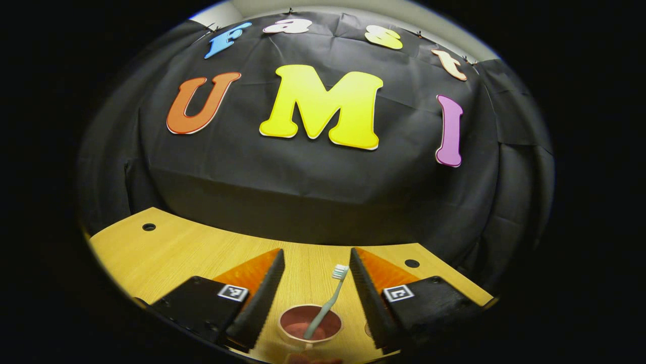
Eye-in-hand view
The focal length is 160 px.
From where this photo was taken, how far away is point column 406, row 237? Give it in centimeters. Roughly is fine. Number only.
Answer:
49
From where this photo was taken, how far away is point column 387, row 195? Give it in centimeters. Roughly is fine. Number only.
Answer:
47
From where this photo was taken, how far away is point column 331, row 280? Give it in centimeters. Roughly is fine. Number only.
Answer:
29
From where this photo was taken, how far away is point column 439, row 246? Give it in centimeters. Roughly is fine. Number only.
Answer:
50
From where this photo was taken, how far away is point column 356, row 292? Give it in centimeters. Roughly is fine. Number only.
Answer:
25
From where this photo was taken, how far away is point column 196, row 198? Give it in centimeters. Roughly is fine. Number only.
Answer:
38
